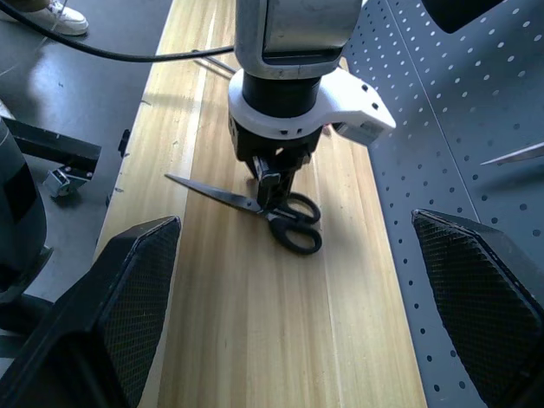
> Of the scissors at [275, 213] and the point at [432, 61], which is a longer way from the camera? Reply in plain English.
Probably the point at [432, 61].
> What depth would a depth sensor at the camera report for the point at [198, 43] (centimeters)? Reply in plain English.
The point at [198, 43] sits about 38.0 cm away.
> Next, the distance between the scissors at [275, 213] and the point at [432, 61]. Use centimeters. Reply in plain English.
Looks like 27.2 cm.
